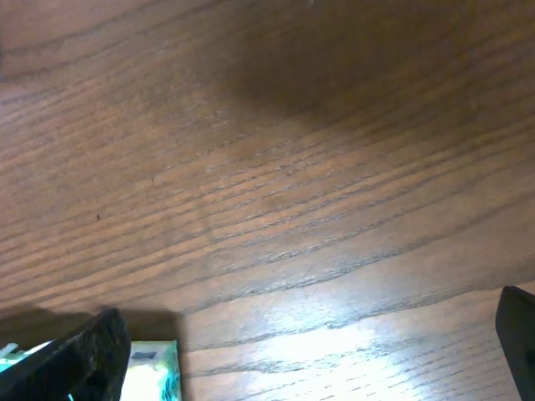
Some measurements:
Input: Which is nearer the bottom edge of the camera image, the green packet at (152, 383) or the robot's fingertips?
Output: The green packet at (152, 383)
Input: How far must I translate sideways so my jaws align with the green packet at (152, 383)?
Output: Left by 7 cm
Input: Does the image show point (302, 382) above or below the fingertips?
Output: Below
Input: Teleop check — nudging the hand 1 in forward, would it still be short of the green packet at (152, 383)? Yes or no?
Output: Yes
